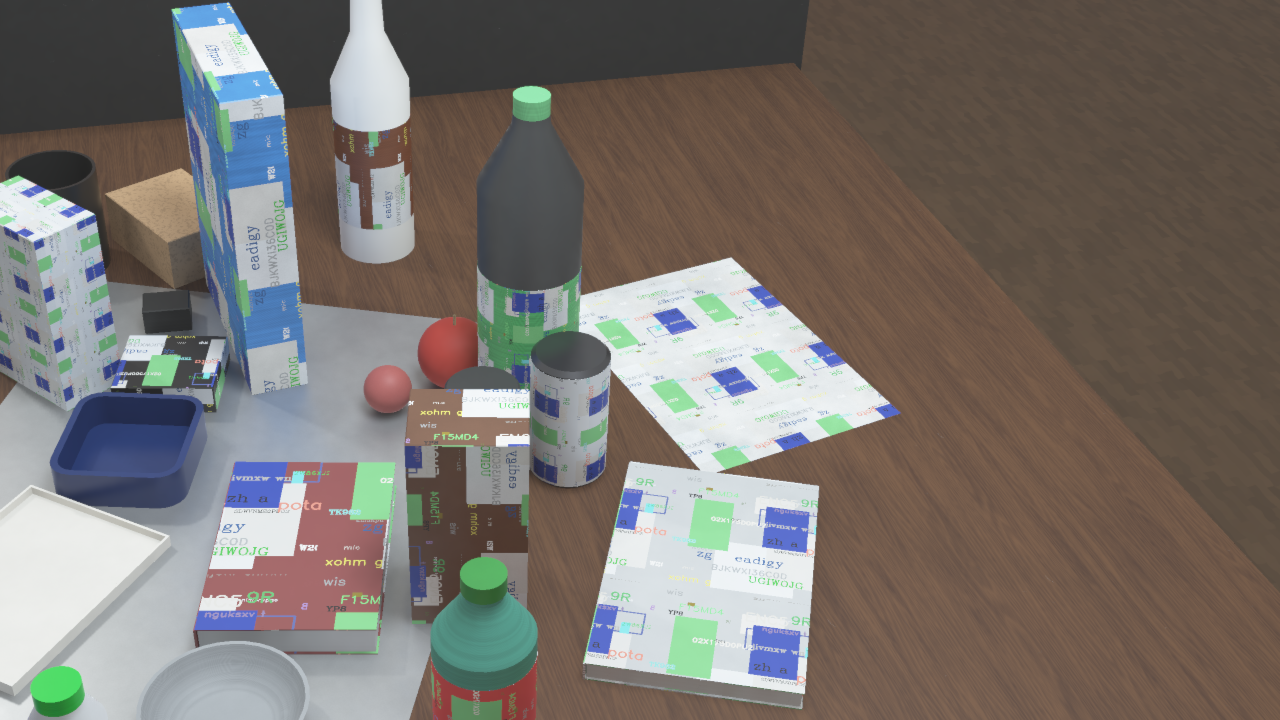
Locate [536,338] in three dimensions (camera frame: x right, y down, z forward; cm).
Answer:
(-8.7, -1.8, 131.1)

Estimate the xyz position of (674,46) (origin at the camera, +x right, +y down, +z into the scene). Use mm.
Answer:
(44, -398, 1980)

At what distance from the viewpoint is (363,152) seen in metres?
1.521

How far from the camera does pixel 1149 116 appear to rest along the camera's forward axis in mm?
3393

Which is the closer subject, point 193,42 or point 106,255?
point 193,42

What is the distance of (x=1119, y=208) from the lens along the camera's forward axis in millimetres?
3048

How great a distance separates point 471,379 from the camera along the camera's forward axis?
1.259 m

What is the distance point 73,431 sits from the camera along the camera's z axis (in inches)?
51.32

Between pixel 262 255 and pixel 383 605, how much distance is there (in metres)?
0.331

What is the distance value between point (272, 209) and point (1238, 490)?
5.352 feet

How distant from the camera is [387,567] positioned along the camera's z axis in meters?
1.229

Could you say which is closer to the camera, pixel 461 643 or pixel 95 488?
pixel 461 643

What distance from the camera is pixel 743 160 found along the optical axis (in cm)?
182.0

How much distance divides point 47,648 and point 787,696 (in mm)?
541

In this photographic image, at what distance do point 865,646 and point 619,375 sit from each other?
388 mm

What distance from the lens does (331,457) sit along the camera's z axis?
133.7 centimetres

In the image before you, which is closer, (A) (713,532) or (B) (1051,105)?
(A) (713,532)
